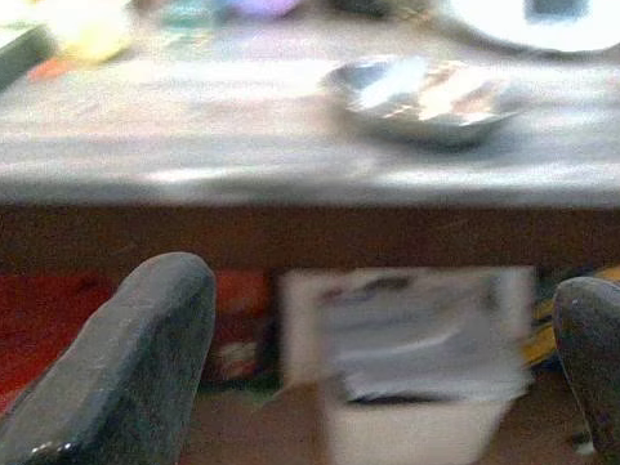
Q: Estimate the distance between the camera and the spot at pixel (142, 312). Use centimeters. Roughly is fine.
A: around 8 centimetres
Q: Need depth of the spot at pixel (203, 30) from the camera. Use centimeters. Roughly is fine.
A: around 64 centimetres
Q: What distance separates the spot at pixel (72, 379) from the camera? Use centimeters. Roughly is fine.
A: around 6 centimetres
